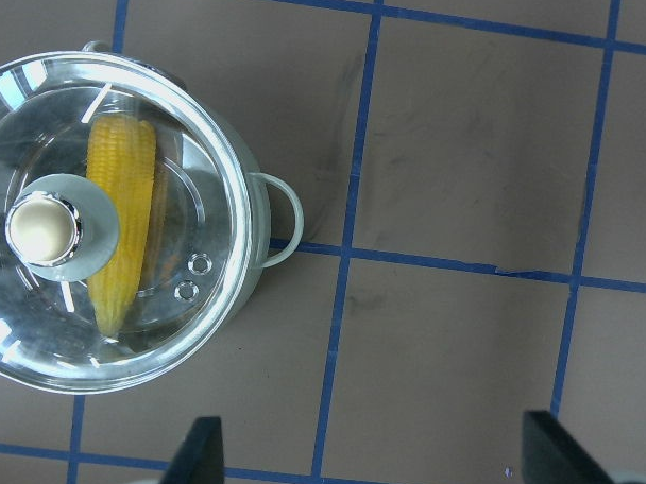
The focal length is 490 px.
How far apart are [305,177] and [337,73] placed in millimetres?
105

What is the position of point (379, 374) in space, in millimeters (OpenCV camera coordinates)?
(57, 134, 496)

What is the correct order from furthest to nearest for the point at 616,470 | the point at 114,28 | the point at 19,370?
the point at 616,470 > the point at 114,28 > the point at 19,370

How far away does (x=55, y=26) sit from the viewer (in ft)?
1.531

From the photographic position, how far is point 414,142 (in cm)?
48.0

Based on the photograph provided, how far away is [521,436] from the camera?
0.502 m

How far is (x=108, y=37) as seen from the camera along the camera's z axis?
0.469 metres

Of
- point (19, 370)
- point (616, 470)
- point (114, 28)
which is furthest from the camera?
point (616, 470)

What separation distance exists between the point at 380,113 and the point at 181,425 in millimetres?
368

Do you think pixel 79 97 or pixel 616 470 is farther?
pixel 616 470

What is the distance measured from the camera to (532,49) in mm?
476

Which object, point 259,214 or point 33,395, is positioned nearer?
point 259,214

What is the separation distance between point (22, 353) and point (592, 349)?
513mm

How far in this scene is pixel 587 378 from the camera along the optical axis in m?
0.499

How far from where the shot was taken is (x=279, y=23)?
47.0 cm

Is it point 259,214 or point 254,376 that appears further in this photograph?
point 254,376

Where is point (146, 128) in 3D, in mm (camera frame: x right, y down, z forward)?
(-140, -90, 393)

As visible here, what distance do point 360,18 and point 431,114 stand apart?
4.51 inches

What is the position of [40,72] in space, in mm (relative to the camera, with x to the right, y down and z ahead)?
(-195, -117, 342)

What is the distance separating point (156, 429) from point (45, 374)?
173 mm

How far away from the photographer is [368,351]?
49.4 cm

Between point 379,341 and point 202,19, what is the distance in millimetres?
357

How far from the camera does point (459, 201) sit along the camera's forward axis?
1.591 ft
